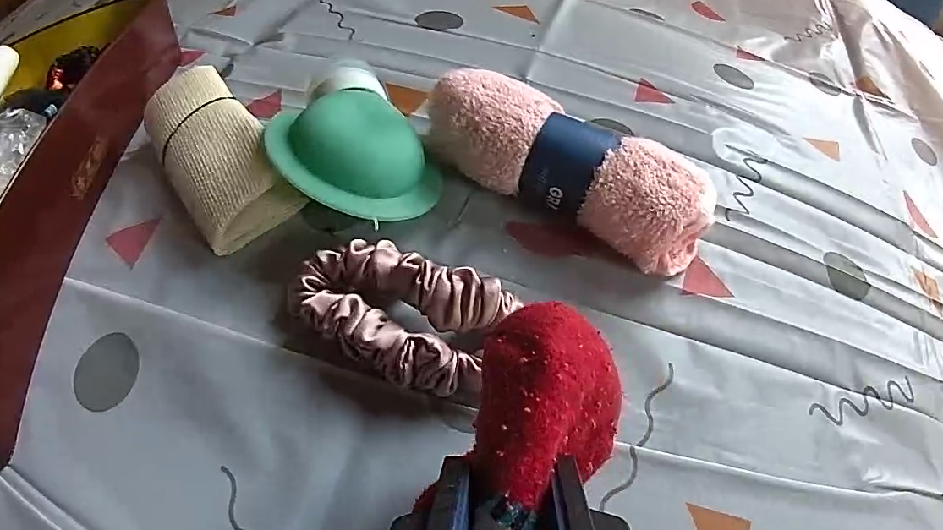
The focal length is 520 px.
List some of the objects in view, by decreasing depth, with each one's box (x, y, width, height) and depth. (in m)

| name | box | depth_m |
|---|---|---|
| pink rolled towel | [426, 68, 289, 208] | 0.181 |
| beige bandage roll | [144, 66, 164, 189] | 0.175 |
| green silicone object | [264, 89, 178, 132] | 0.173 |
| pink satin scrunchie headband | [288, 239, 234, 157] | 0.163 |

